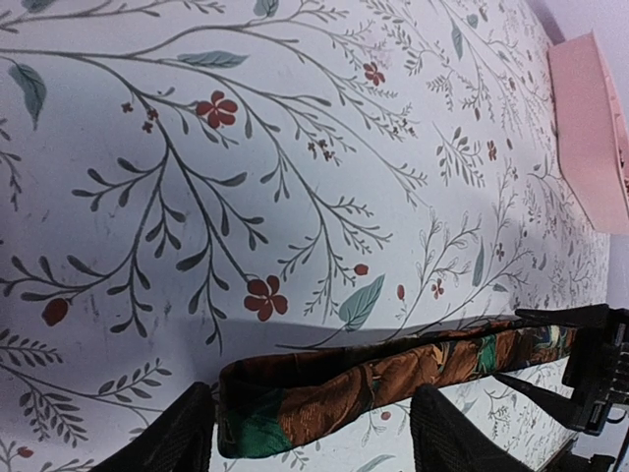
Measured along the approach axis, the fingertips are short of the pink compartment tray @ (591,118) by 0.262 meters.
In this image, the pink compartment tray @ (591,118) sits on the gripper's right.
